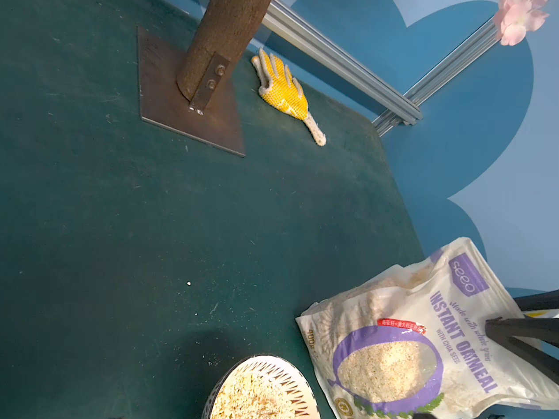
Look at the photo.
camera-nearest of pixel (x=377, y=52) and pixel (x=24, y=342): pixel (x=24, y=342)
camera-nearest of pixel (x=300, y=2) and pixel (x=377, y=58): pixel (x=300, y=2)
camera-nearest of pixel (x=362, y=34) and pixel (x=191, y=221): pixel (x=191, y=221)
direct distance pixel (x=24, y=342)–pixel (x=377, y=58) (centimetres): 73.2
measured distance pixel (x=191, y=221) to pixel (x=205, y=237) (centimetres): 2.1
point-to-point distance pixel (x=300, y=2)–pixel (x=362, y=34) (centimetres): 14.8
